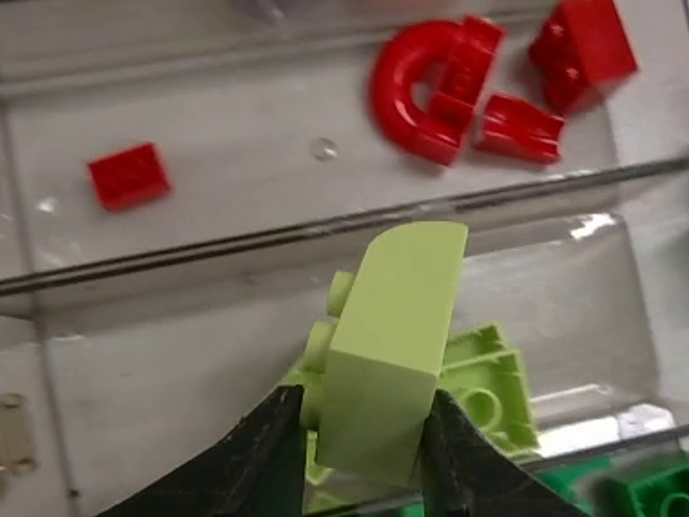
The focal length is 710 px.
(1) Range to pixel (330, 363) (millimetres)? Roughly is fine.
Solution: 124 millimetres
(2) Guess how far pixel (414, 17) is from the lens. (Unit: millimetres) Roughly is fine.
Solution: 271 millimetres
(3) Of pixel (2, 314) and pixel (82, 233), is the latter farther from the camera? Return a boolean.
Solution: True
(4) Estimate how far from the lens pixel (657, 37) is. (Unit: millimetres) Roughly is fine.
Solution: 281 millimetres
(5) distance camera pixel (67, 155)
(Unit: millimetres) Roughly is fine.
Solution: 260 millimetres
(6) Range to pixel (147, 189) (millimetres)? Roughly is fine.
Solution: 248 millimetres
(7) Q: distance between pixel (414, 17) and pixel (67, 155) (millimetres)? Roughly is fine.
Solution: 135 millimetres
